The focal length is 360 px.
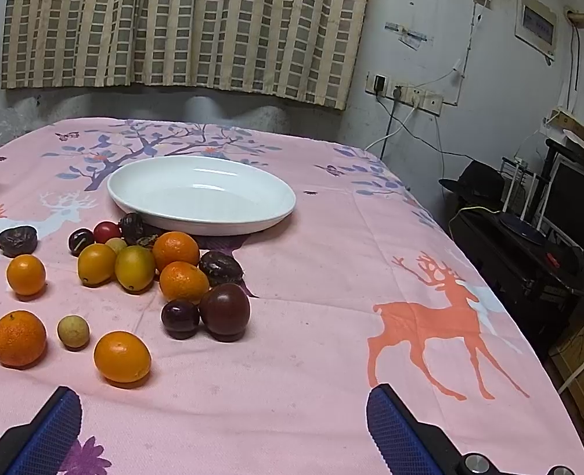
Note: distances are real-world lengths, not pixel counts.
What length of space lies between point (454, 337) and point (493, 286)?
34.85 inches

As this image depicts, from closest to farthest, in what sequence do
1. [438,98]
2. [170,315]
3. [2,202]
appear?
1. [170,315]
2. [2,202]
3. [438,98]

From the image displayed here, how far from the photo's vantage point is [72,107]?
124.2 centimetres

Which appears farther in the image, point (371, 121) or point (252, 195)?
point (371, 121)

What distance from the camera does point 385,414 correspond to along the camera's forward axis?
3.76 inches

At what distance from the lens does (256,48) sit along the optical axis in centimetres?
119.6

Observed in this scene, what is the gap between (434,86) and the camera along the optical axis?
134.7 cm

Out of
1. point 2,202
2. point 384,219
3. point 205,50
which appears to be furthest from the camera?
point 205,50

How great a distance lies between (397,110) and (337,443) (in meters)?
1.424

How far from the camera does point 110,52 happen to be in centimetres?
103.9

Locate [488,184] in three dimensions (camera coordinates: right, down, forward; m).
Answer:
(0.784, -0.230, 1.257)

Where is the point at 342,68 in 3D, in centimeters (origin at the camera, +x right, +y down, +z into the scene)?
(20.2, -61.2, 119.1)

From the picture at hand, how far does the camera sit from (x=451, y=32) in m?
1.245

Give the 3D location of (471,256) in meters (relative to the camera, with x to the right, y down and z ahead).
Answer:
(0.653, 0.047, 1.182)

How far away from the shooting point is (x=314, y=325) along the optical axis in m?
0.306

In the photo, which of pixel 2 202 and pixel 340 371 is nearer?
pixel 340 371

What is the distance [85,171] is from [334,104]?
948mm

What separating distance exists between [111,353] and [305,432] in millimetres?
135

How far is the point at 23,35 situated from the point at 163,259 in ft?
4.953

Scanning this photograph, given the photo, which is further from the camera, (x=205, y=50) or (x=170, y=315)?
(x=205, y=50)

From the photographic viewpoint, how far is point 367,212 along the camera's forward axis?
581 millimetres

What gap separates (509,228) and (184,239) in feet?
3.596

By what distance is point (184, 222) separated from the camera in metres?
0.367
